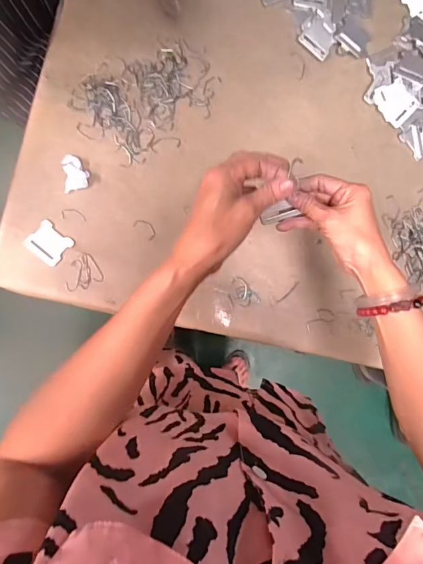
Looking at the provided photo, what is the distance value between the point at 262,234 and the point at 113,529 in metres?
0.434

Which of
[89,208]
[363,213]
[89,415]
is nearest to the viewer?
[89,415]

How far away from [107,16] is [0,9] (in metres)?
0.135

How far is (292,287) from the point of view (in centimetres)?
58.0

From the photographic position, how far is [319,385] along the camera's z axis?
1.300m

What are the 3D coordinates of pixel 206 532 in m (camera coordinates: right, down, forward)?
(-0.002, 0.136, 0.229)

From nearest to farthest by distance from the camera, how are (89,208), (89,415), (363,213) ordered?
1. (89,415)
2. (363,213)
3. (89,208)

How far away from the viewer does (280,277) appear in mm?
582

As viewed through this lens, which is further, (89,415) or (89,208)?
(89,208)

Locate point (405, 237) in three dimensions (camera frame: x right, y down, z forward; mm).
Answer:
(291, -67, 590)

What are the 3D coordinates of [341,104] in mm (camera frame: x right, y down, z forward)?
(194, -263, 582)

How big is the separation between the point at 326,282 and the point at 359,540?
37.5 centimetres

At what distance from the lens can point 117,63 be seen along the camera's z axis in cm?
56.6

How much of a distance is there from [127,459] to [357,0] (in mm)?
673

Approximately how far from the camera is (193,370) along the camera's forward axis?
50.9 cm

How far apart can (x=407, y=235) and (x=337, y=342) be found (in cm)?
19.1

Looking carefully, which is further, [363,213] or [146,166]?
[146,166]

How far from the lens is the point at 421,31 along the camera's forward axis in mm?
576

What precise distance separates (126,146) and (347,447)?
1116 mm

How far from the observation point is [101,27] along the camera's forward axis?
0.566 meters

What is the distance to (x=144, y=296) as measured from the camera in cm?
32.4

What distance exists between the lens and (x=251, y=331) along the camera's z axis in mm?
576

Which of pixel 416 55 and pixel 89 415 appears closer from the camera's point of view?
pixel 89 415
